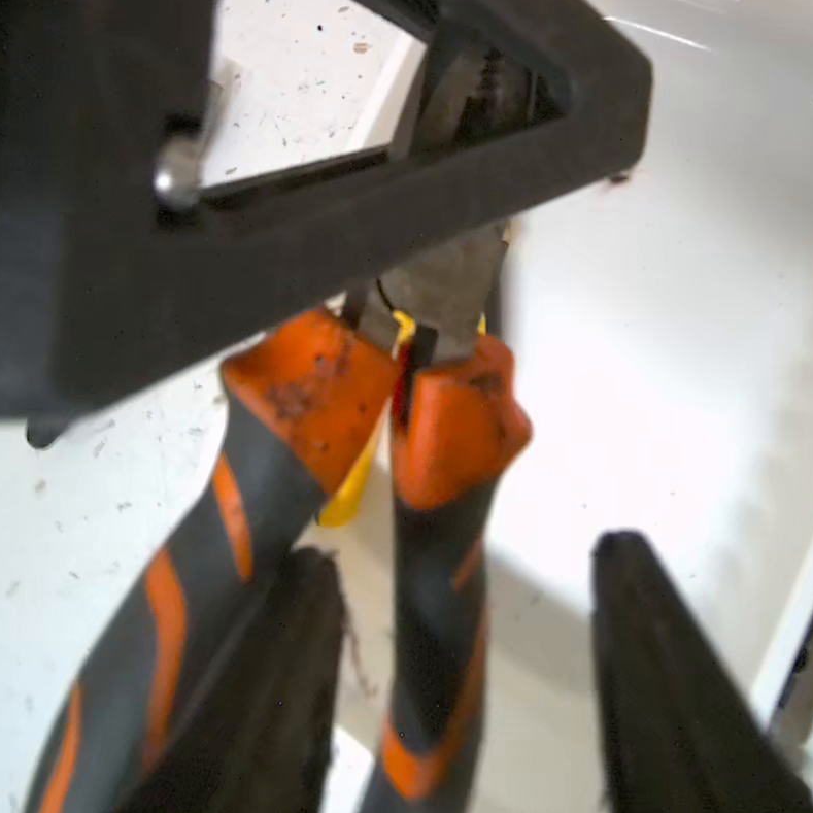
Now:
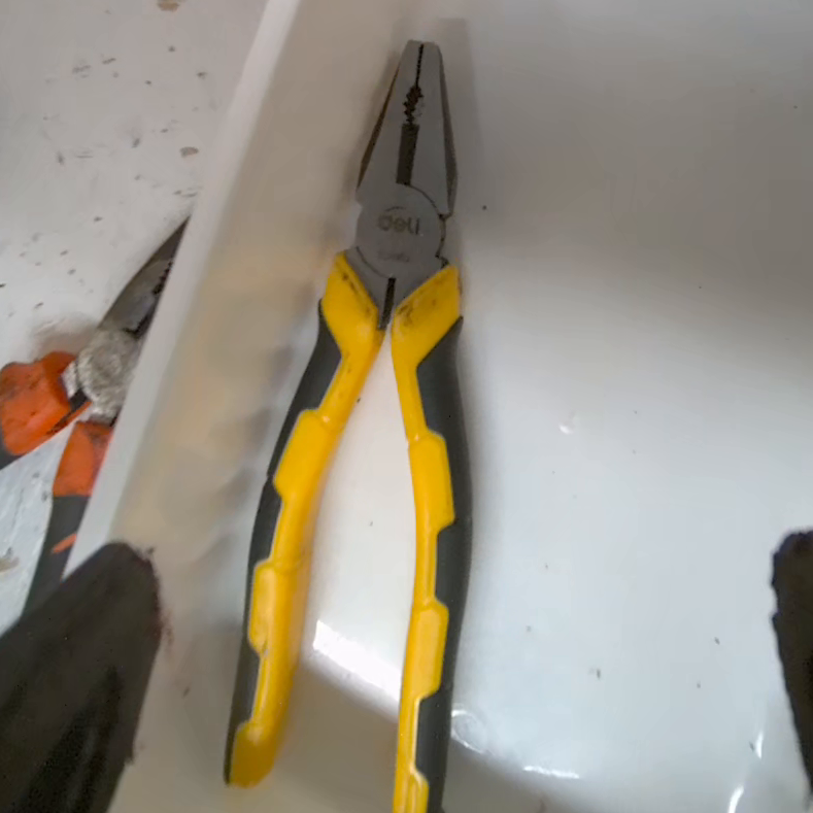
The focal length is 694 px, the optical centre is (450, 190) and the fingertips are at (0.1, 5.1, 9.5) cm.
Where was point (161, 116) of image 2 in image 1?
[348, 118]
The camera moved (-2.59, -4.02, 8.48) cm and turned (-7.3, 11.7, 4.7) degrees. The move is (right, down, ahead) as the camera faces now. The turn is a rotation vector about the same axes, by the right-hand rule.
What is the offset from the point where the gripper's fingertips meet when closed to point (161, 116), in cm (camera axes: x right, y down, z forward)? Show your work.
Match in image 1: (348, 118)
Lens distortion: small
Corrected for the turn = (348, 118) rotated by (7.3, -11.7, -4.7) degrees = (183, 36)
Disparity in y = 36 - 116 = -80 px
Pixels from centre = 36 - 190 = -154 px
Depth = (focal length * move down - pixels from centre * move ahead) / disparity = (694 * (-4.02) - (-154) * 8.48) / (-80) = (-2789.88 - (-1305.92)) / (-80) = -1483.96 / (-80) = 18.5 cm
Right of the camera: about -7.7 cm
Down from the camera: about -1.8 cm
From the fingertips = (right, down, depth) - fingertips = (-7.7, -1.8, 18.5) - (0.1, 5.1, 9.5) = (-7.8, -6.9, 9.0) cm
Between the fingers? no
